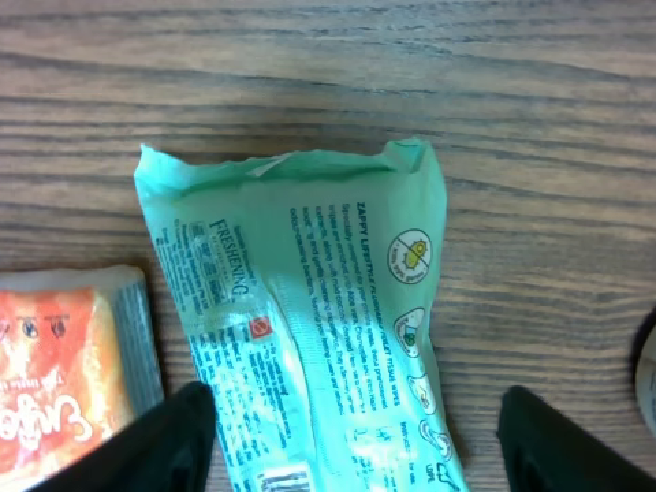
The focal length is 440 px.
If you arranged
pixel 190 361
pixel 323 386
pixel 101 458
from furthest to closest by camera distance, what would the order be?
pixel 190 361 → pixel 323 386 → pixel 101 458

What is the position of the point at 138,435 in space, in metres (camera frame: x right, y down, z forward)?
(-0.029, 0.029, 0.071)

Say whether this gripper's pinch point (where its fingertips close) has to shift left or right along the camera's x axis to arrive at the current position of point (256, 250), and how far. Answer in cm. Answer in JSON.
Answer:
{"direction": "left", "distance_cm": 2.4}

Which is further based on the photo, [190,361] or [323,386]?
[190,361]

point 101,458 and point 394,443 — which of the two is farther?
point 394,443

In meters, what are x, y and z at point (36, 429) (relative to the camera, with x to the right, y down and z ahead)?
(-0.076, 0.048, 0.121)

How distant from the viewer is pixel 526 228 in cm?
13.2

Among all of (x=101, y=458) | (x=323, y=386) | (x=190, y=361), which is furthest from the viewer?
(x=190, y=361)

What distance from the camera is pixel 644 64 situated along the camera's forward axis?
0.12m

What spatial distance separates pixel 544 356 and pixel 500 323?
20 mm

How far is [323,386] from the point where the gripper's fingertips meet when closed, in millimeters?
25

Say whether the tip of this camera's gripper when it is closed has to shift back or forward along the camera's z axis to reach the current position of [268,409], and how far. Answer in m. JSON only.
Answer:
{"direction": "forward", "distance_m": 0.027}

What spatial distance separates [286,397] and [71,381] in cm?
5.5

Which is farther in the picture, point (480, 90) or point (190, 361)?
point (190, 361)

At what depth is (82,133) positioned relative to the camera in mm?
130

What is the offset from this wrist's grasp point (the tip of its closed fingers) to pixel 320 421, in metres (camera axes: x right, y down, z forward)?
(-0.009, 0.014, 0.028)

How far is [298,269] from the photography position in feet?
0.35

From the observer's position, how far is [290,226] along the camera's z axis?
0.10 meters

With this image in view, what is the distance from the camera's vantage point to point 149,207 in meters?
0.11

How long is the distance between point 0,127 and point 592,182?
0.17 m

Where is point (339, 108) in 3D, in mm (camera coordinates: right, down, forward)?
(4, -39, 126)

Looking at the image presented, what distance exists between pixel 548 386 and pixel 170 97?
0.15 metres

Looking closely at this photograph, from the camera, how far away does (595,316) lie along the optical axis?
0.14m

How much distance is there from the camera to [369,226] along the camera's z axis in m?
0.10

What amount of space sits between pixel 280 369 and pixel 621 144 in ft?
0.39

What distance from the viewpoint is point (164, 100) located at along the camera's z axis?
0.13 metres

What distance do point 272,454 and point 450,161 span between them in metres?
0.10
